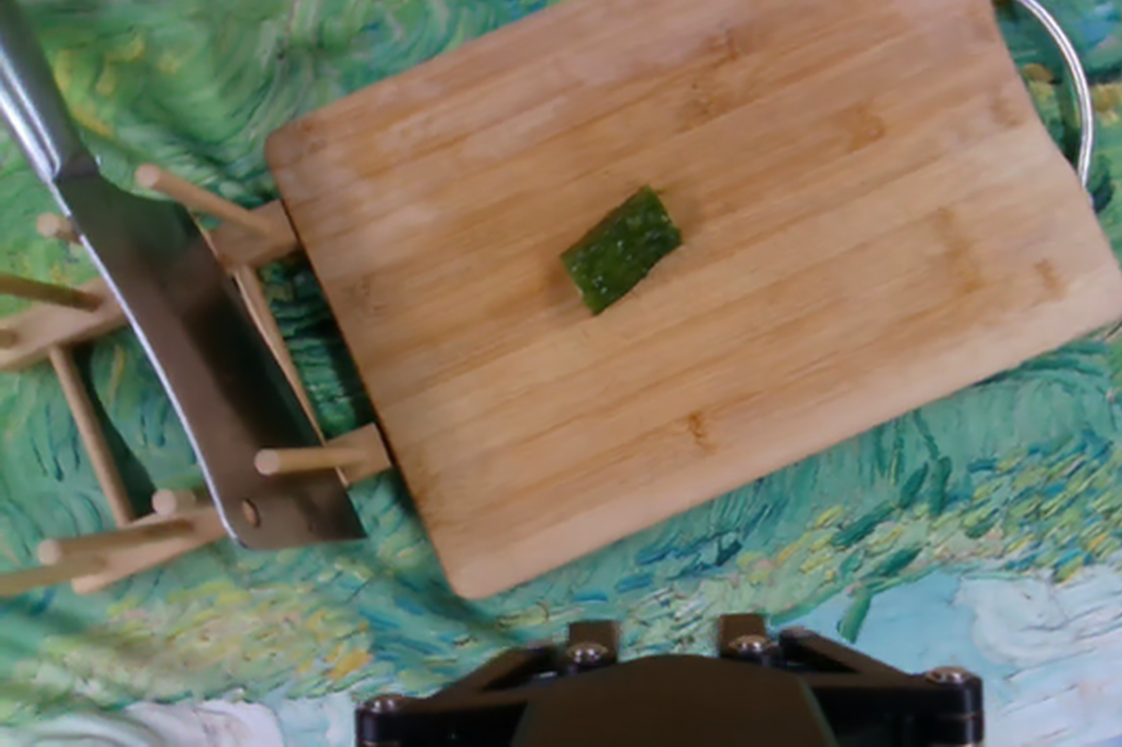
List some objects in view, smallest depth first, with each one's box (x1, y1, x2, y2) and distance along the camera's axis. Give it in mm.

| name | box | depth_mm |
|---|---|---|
| green seaweed piece | [561, 186, 682, 316] | 426 |
| wooden dish rack | [0, 165, 391, 596] | 442 |

